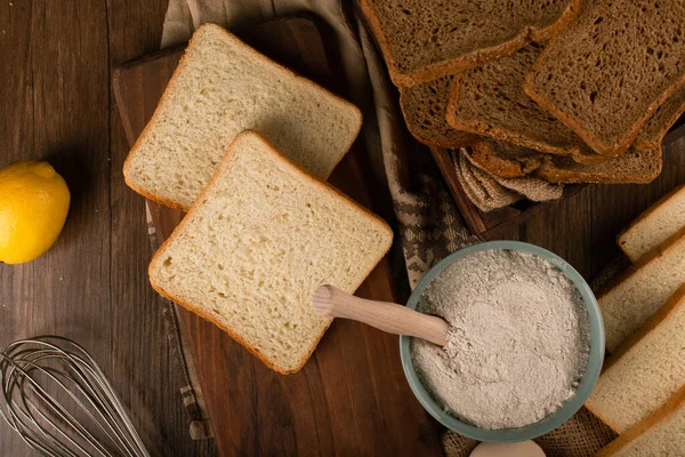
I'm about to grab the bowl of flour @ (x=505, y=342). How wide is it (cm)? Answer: Probably around 13.0 centimeters.
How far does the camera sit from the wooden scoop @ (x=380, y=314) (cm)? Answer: About 62.6 centimeters.
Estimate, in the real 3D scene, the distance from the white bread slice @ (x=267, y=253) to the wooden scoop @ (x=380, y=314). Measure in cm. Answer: Roughly 11.7 centimeters in a straight line.
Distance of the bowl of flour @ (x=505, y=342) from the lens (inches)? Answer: Roughly 25.7 inches.
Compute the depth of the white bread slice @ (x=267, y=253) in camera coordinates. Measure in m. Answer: Its depth is about 0.710 meters.
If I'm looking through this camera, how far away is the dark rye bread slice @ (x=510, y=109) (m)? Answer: Roughly 0.654 meters from the viewpoint.
